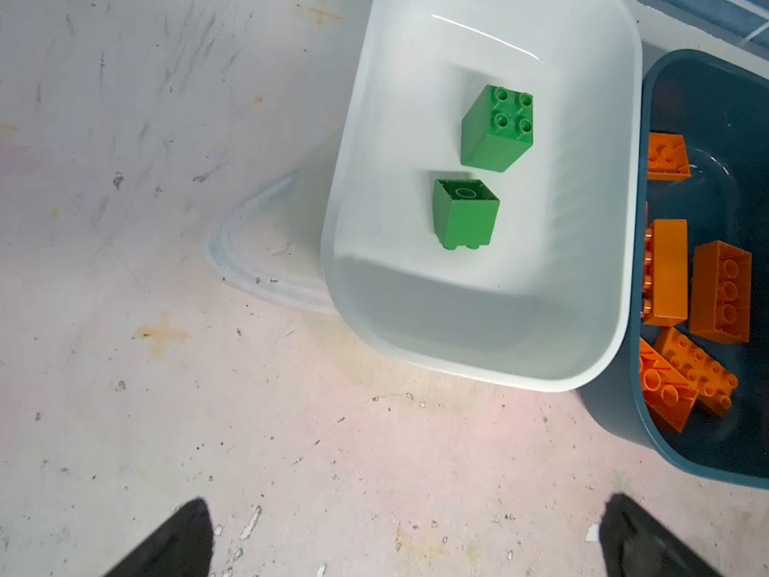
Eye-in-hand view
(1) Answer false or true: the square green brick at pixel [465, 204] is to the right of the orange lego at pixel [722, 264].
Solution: false
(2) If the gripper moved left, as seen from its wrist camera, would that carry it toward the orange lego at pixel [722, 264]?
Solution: no
